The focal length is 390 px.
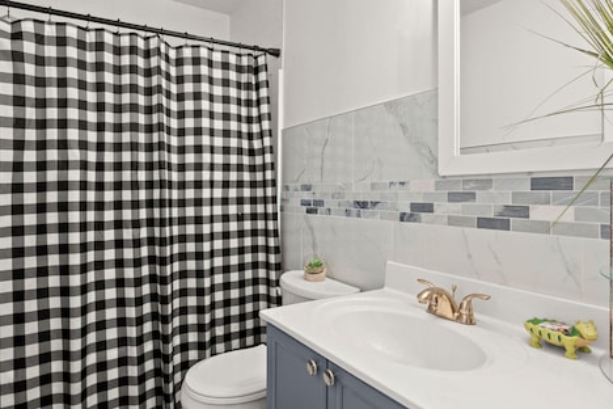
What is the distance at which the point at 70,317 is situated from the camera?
161cm

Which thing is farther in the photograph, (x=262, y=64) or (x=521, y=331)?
(x=262, y=64)

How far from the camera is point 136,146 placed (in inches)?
69.0

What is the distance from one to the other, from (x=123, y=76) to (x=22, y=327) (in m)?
1.13

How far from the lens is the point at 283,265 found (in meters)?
2.17

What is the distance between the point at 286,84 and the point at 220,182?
641 mm

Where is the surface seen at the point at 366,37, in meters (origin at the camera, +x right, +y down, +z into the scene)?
(0.23, -0.67, 1.58)

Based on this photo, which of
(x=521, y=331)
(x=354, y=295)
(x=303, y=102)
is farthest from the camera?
(x=303, y=102)

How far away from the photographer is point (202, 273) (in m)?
1.93

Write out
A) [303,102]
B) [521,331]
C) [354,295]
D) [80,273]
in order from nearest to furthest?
[521,331]
[354,295]
[80,273]
[303,102]

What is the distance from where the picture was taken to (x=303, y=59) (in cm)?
196

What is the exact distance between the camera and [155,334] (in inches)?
72.4

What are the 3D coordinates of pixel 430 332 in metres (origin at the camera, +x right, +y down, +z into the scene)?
(0.35, 0.36, 1.16)

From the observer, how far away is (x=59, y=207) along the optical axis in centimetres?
159

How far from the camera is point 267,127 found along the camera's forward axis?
2.08 m

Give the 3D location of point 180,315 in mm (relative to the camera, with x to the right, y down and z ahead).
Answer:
(-620, 538, 1900)

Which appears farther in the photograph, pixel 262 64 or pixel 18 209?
pixel 262 64

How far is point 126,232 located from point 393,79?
4.28 feet

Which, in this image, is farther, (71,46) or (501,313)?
(71,46)

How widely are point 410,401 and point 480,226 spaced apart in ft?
2.09

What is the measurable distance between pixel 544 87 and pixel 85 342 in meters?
1.90

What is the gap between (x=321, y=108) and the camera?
6.07ft

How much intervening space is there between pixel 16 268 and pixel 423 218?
1573mm
